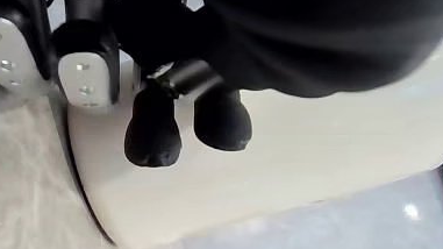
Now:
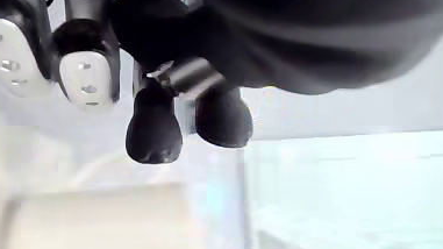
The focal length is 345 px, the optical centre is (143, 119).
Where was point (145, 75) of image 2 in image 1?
on the gripper
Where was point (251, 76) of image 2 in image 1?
on the gripper
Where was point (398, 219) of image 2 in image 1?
out of view
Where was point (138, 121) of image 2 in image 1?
on the gripper
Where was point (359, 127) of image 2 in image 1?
out of view
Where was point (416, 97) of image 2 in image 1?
out of view
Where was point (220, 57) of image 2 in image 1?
on the gripper
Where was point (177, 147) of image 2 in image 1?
on the gripper
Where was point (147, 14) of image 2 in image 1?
on the gripper
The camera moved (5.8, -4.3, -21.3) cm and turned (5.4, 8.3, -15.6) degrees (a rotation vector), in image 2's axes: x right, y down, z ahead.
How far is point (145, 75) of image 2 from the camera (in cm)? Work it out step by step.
Same point in image 1: it moves with the camera, so can't triangulate
Estimated depth ≈ 9.1 cm
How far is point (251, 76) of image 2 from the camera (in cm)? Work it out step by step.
Same point in image 1: it moves with the camera, so can't triangulate
Estimated depth ≈ 7.0 cm
